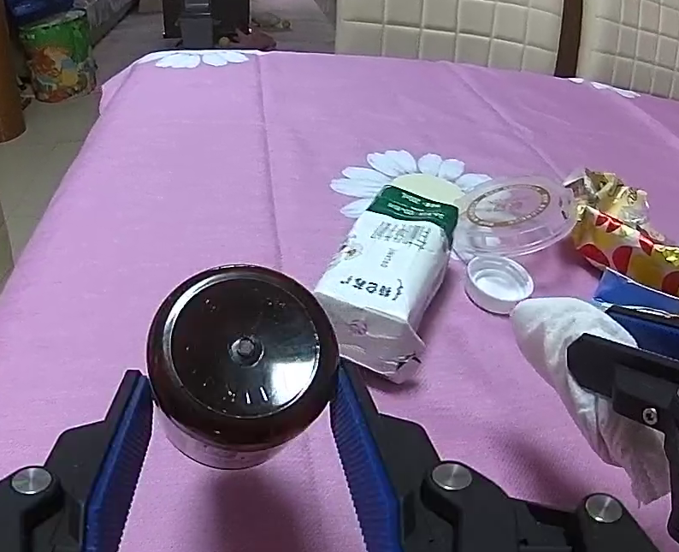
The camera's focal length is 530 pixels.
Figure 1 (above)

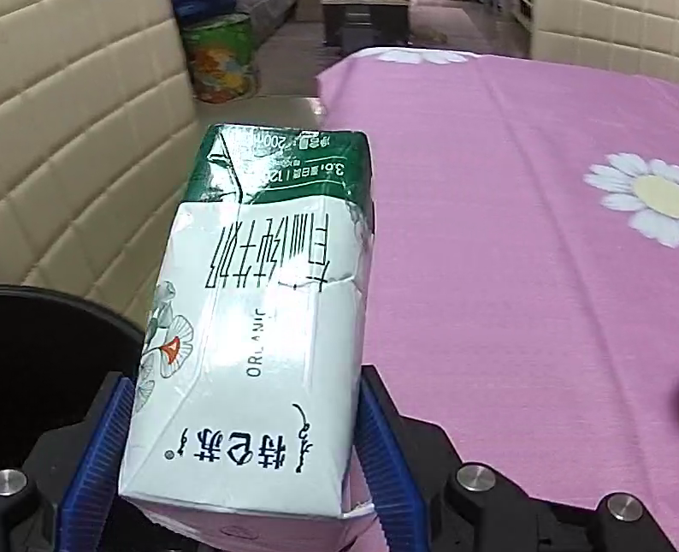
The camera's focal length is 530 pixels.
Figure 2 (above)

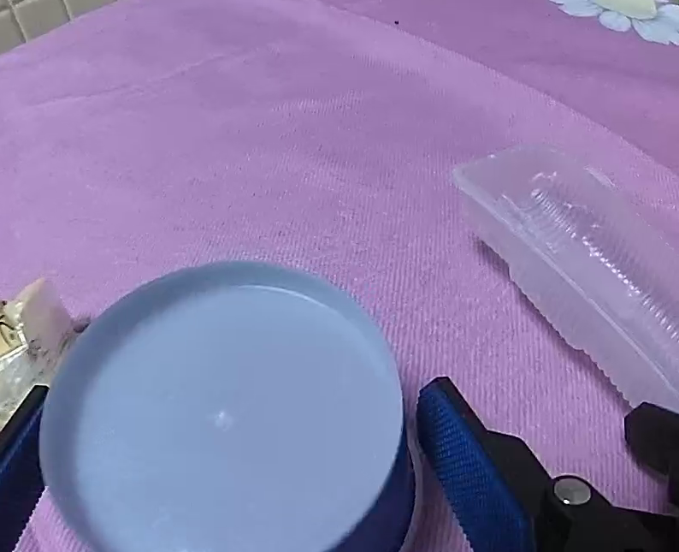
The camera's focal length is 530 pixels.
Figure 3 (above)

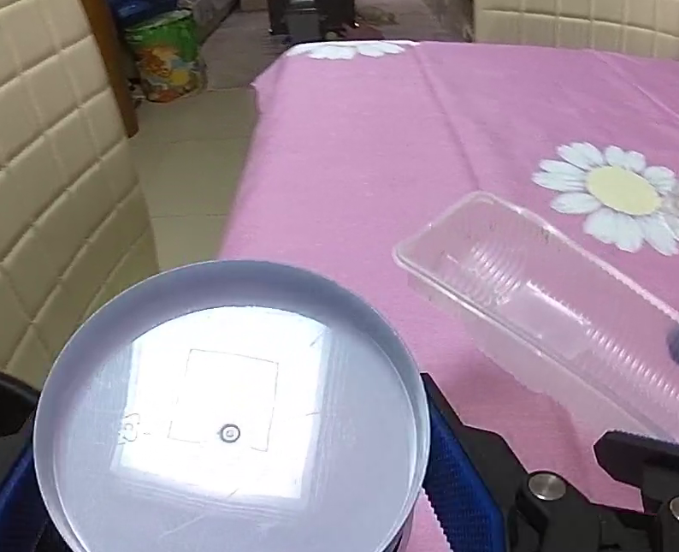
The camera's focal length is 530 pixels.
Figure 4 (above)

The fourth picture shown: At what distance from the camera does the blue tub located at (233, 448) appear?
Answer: approx. 0.08 metres
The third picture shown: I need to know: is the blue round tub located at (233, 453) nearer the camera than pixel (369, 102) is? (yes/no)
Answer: yes
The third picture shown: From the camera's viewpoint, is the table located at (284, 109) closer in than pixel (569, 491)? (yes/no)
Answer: no
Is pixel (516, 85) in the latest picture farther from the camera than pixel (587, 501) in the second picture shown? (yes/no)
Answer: yes
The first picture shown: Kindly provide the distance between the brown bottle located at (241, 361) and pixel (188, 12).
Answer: approx. 3.28 metres
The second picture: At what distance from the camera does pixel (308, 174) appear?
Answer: approx. 0.13 metres
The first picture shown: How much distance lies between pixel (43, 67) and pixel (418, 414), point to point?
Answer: approx. 2.66 metres
